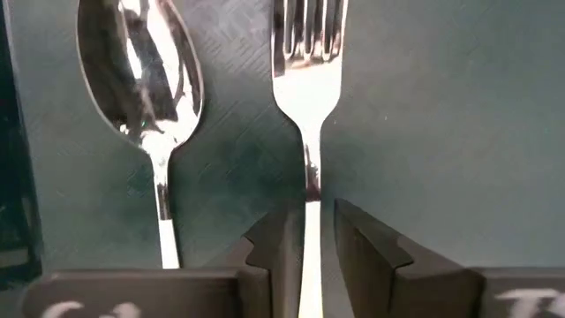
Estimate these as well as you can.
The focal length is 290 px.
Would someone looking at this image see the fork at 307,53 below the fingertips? no
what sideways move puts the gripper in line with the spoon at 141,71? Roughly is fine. 0.06 m left
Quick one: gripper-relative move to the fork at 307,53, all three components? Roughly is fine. 0.00 m left; 0.06 m up; 0.01 m forward
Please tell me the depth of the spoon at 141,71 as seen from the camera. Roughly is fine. ~0.09 m
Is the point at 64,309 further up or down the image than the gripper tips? down
